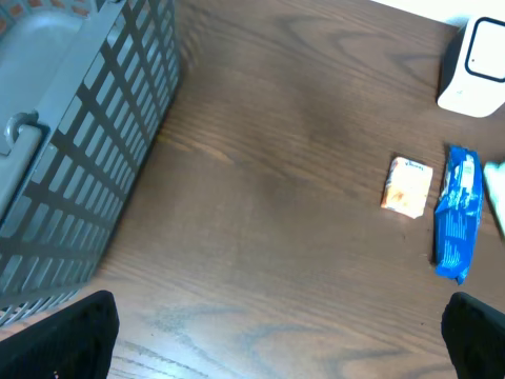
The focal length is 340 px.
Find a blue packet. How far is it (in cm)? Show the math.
Location: (461, 199)
Edge pixels: (444, 276), (472, 152)
Size in pixels = √((472 − 444)² + (276 − 152)²) = 127 px
Physical size ≈ 18.2 cm
Distance = focal length × physical size ÷ size in pixels = 340 × 18.2 ÷ 127 = 48.7 cm
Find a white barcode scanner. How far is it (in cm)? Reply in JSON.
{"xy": [480, 63], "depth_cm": 48.3}
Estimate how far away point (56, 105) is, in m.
0.189
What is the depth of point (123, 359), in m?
0.403
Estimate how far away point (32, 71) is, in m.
0.471
